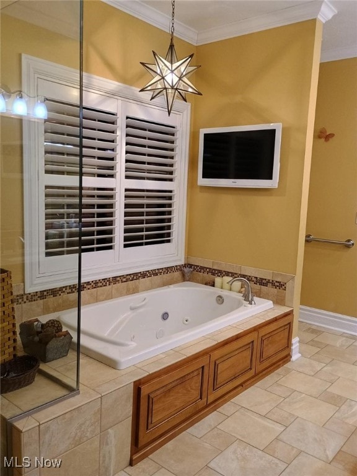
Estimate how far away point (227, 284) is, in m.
3.88
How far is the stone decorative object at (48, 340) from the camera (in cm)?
216.2
